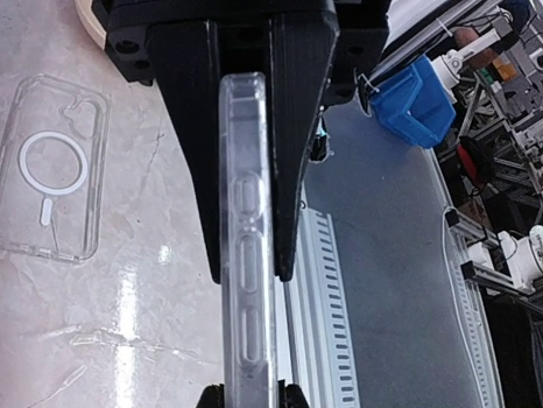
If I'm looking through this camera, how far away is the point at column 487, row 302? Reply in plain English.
I'd estimate 83.0cm.

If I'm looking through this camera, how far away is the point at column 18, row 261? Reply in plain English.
I'd estimate 22.8cm.

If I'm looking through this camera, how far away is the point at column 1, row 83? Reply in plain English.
I'd estimate 27.0cm.

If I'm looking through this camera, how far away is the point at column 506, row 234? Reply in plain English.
I'd estimate 92.7cm.

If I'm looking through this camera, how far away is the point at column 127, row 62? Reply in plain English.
I'd estimate 13.0cm.

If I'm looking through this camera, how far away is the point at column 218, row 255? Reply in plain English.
I'd estimate 12.0cm.

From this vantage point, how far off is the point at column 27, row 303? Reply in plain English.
The point at column 27, row 303 sits about 22.1cm away.

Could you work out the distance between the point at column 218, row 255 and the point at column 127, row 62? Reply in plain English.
roughly 7.3cm

